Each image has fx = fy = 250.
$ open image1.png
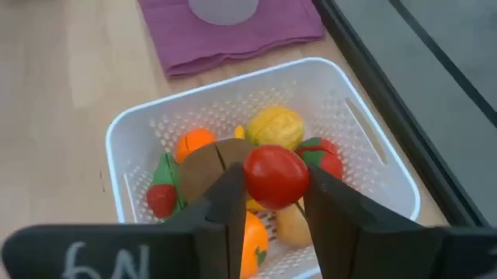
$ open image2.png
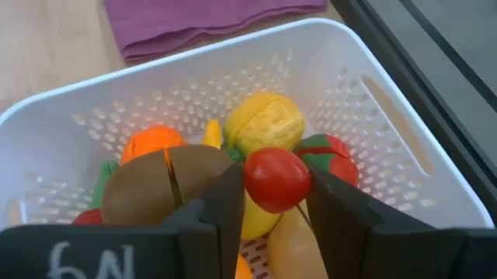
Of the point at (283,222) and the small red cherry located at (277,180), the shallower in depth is the small red cherry located at (277,180).
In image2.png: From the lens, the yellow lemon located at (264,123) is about 0.165 meters away.
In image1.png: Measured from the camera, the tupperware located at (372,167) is 0.216 meters away.
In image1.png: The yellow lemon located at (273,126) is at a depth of 0.233 meters.
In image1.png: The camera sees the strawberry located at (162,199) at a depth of 0.194 meters.
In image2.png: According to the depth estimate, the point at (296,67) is 0.178 meters from the camera.
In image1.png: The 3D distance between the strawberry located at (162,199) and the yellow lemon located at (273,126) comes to 0.114 meters.
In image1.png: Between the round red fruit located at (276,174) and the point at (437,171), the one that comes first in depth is the round red fruit located at (276,174).
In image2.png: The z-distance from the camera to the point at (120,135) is 0.163 meters.
